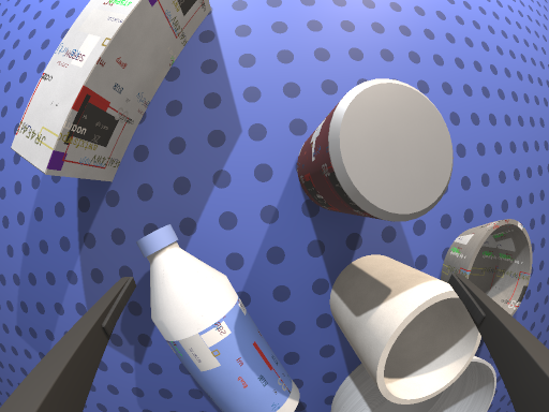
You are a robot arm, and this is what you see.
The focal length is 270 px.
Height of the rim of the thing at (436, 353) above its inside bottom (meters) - 0.10 m
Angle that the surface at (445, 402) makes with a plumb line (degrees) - 13°
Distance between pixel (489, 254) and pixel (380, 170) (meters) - 0.24 m
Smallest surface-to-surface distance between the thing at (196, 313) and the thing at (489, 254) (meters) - 0.16 m
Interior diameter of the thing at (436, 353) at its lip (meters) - 0.07 m
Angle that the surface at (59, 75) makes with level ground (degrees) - 0°
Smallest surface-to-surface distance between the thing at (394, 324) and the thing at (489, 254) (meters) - 0.03 m
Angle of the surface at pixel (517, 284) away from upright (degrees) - 13°
